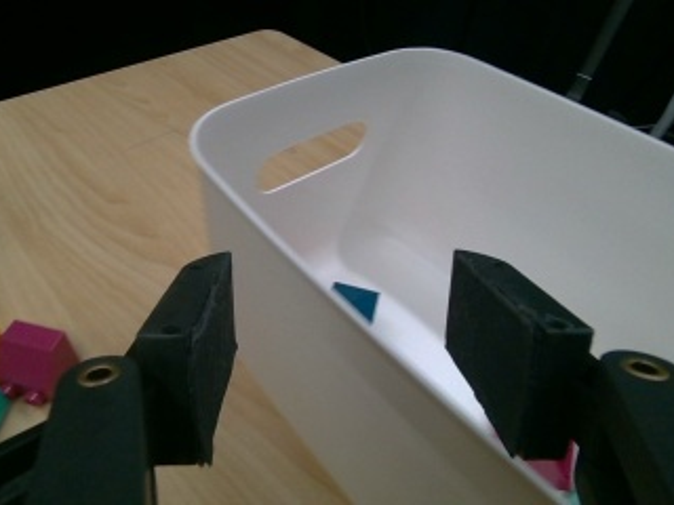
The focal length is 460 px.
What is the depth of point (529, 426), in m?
0.073
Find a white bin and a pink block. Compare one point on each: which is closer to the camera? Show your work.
White bin: at (489, 171), depth ≈ 27.8 cm
Pink block: at (36, 354), depth ≈ 24.3 cm
Compare the depths: 24.3 < 27.8
Closer: pink block
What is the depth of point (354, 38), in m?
1.545
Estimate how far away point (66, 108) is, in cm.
46.5
